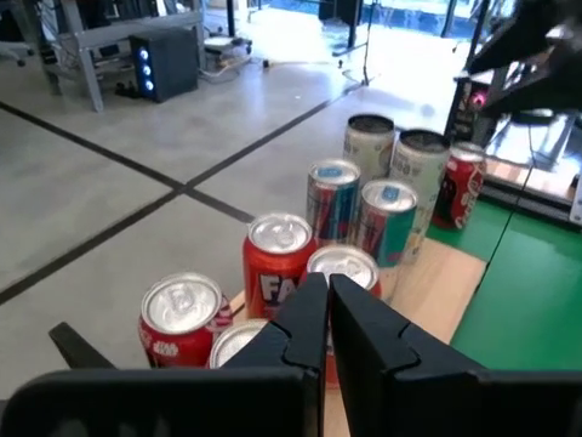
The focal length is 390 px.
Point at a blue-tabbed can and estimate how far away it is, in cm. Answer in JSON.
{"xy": [388, 202], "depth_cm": 36.2}
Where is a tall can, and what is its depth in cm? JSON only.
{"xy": [280, 244], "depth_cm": 32.3}
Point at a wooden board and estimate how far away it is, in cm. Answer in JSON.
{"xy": [439, 281], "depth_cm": 46.9}
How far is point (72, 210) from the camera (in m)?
1.88
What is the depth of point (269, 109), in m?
2.94
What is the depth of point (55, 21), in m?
2.86
